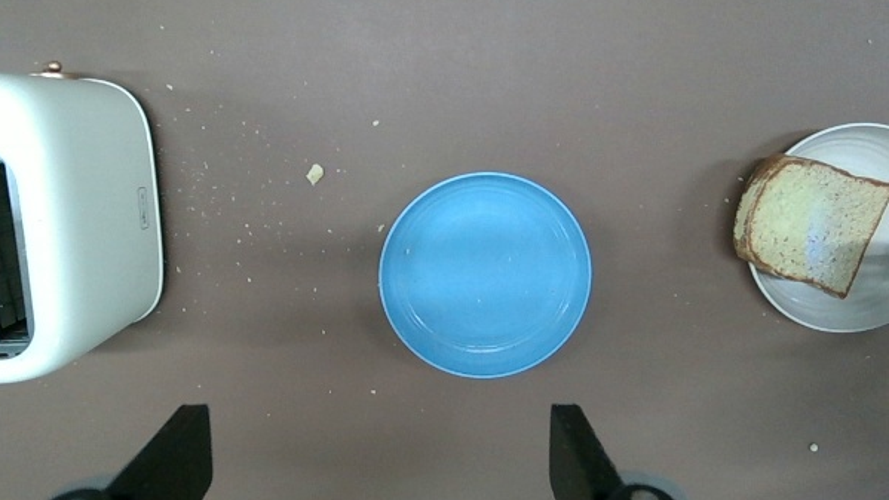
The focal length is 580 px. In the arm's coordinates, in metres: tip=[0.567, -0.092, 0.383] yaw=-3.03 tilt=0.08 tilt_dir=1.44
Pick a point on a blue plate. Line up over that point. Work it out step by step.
Blue plate: pixel (484, 273)
Where the gripper would land: (415, 200)
Offset right in the image ≈ 0.065 m
Offset up in the image ≈ -0.075 m
Image right, in the arm's axes = (cos(yaw), sin(yaw)) = (cos(-3.03), sin(-3.03)) = (-0.994, -0.111)
Image up, in the arm's axes = (-sin(yaw), cos(yaw)) = (0.111, -0.994)
Move = offset right × image right + offset up × image up = 0.065 × (-0.994, -0.111) + (-0.075) × (0.111, -0.994) = (-0.073, 0.067) m
Goal = tip + move = (0.567, -0.092) + (-0.073, 0.067) = (0.494, -0.025) m
Distance to move = √((-0.073)² + 0.067²) = 0.099 m
Lined up to begin with (within 0.02 m)? 0.099 ≥ 0.02, so no
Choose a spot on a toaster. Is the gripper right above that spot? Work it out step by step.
Toaster: pixel (46, 152)
Where the gripper would land: (415, 200)
Offset right in the image ≈ -0.249 m
Offset up in the image ≈ 0.060 m
Image right, in the arm's axes = (cos(yaw), sin(yaw)) = (cos(-3.03), sin(-3.03)) = (-0.994, -0.111)
Image up, in the arm's axes = (-sin(yaw), cos(yaw)) = (0.111, -0.994)
Move = offset right × image right + offset up × image up = -0.249 × (-0.994, -0.111) + 0.060 × (0.111, -0.994) = (0.254, -0.032) m
Goal = tip + move = (0.567, -0.092) + (0.254, -0.032) = (0.821, -0.124) m
Distance to move = √(0.254² + (-0.032)²) = 0.256 m
Lined up (within 0.02 m)? 0.256 ≥ 0.02, so no
